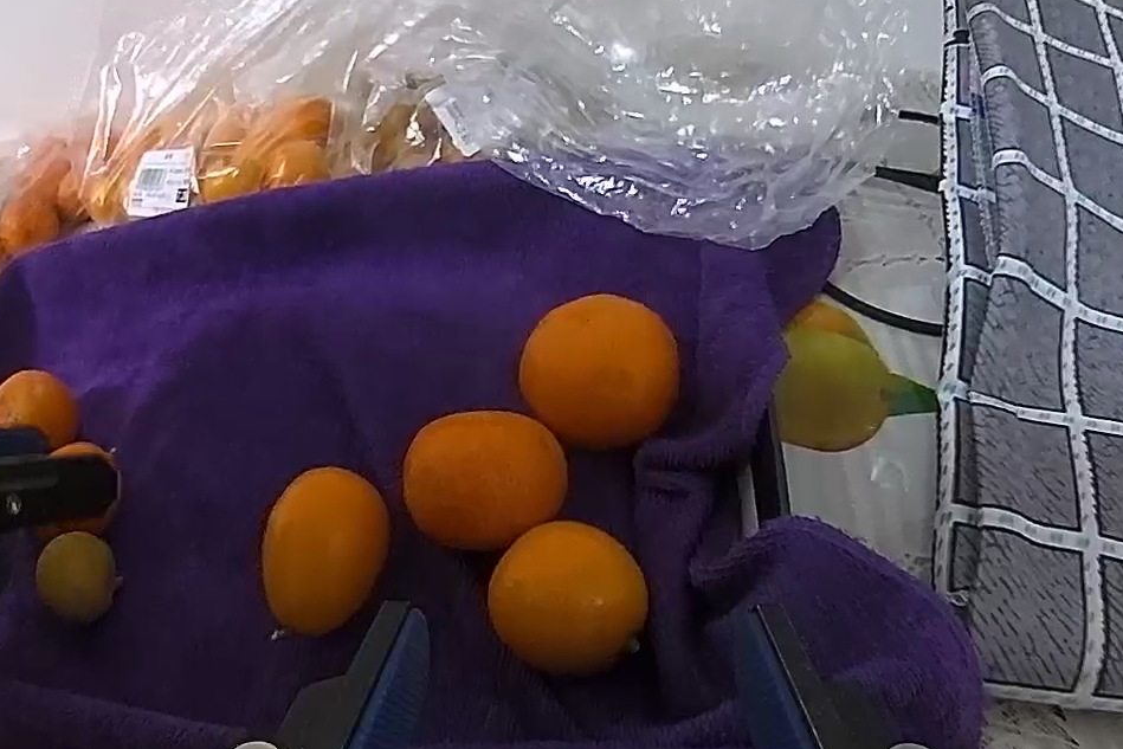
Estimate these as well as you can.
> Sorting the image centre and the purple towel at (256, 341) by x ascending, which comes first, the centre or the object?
the object
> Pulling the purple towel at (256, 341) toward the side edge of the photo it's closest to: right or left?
left
